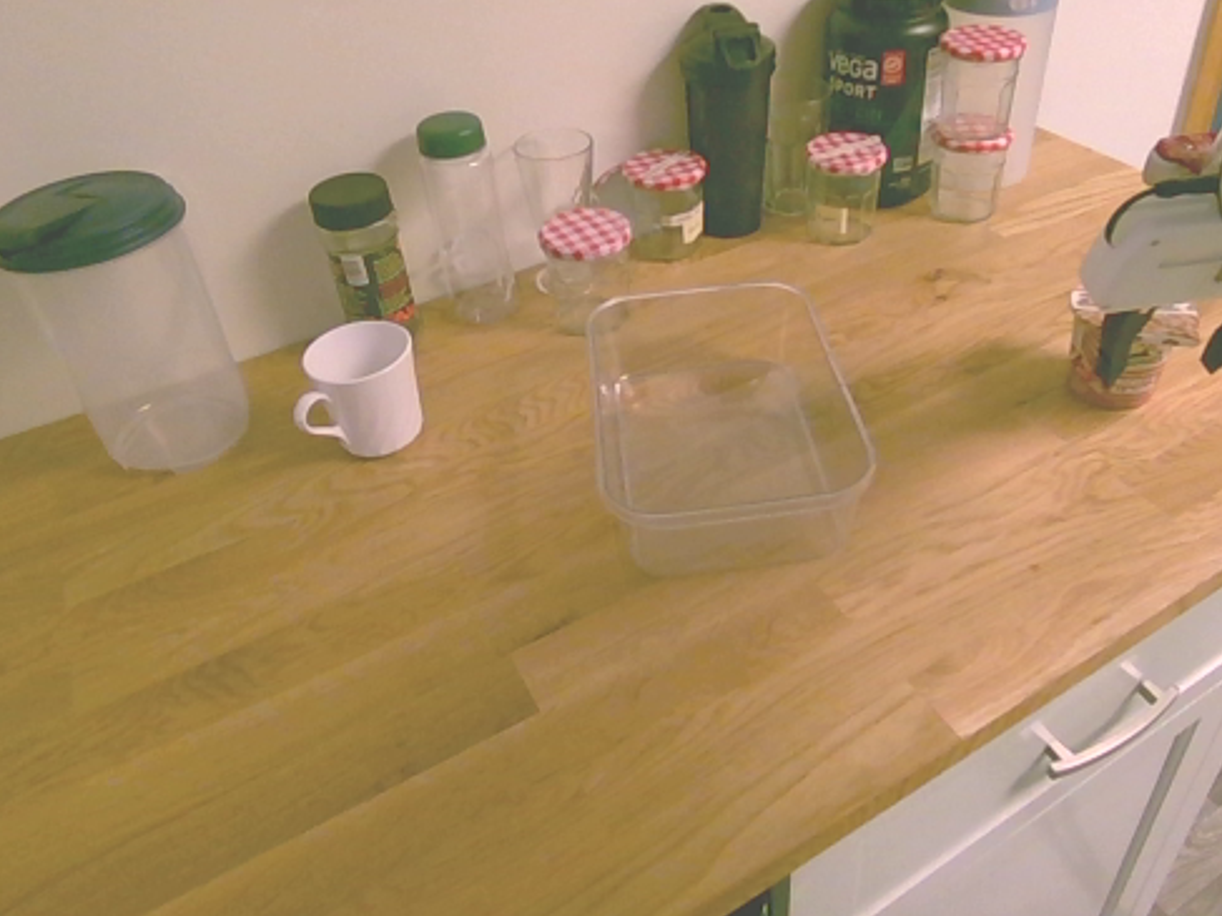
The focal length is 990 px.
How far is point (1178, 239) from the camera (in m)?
0.612
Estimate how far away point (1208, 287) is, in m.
0.653
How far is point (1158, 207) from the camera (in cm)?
60.7
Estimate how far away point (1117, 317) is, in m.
0.696
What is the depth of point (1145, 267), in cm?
62.7
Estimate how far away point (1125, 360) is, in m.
0.713
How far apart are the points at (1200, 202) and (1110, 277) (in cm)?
6.7
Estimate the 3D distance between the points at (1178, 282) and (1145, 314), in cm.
3.8
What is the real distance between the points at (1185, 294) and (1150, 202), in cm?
8.7
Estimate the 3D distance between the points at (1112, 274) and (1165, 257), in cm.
3.4
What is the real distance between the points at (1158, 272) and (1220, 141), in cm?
8.5
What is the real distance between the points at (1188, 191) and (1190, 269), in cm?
6.0
